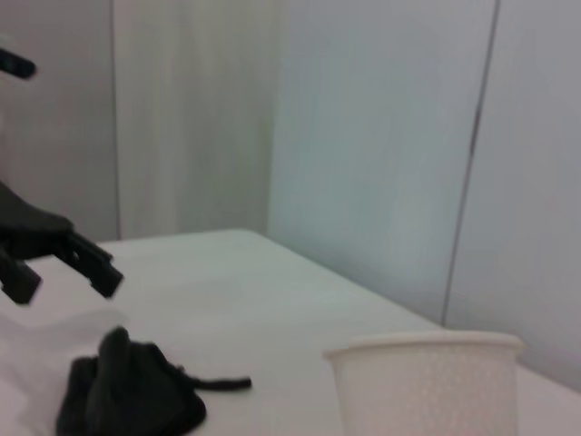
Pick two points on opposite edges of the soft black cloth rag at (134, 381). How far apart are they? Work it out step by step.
Physical size ≈ 13.3 cm
Edge pixels: (68, 381), (251, 381)
Size in pixels = 251 - 68 = 183 px
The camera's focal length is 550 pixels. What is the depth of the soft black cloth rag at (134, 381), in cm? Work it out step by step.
Depth = focal length * physical size / size in pixels = 550 * 13.3 / 183 = 40.0 cm
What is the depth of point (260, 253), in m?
0.77
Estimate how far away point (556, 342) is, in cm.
50.9
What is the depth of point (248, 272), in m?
0.69
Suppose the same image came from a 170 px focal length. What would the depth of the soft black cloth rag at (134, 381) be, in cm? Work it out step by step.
Depth = focal length * physical size / size in pixels = 170 * 13.3 / 183 = 12.4 cm
